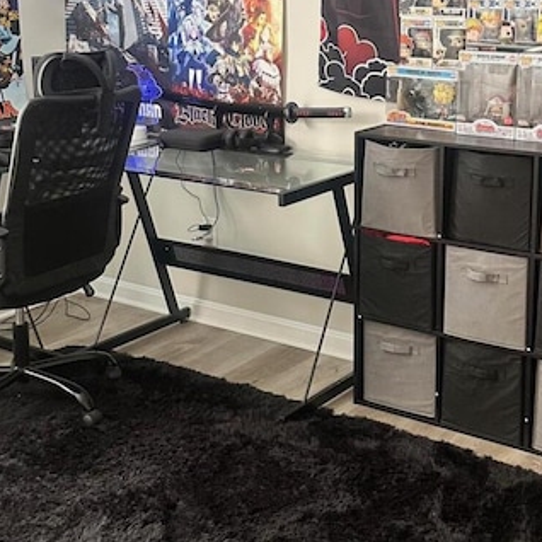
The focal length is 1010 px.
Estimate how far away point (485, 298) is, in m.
3.129
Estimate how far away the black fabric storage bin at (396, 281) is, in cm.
329.3
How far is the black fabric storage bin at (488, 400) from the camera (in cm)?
317.6
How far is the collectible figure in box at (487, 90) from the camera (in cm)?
326.2
